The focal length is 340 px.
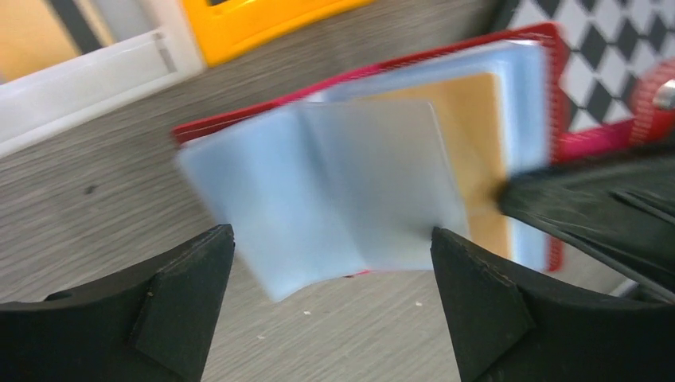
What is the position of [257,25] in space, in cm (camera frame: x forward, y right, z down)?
(17.8, -4.2, -8.7)

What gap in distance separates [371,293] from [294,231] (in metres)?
0.129

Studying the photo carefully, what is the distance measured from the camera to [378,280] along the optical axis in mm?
262

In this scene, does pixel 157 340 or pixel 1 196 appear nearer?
pixel 157 340

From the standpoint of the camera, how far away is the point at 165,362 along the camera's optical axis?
0.090 m

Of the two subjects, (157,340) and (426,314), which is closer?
(157,340)

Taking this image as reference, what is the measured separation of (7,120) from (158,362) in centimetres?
13.0

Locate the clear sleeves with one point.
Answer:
[318,183]

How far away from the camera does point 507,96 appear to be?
0.109 m

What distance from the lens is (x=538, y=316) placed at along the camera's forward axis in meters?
0.070

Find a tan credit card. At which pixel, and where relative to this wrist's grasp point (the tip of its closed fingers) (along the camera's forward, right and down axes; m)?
(477, 151), offset (-0.028, 0.053, -0.033)

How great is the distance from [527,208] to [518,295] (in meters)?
0.059

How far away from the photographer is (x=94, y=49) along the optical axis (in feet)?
0.590

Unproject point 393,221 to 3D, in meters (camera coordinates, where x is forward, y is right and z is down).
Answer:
(0.146, 0.024, 0.013)

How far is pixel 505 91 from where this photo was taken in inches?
4.27

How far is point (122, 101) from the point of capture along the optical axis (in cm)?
16.4

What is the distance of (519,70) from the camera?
0.345 feet

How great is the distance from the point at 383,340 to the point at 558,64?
8.96 inches

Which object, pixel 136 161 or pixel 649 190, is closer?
pixel 649 190
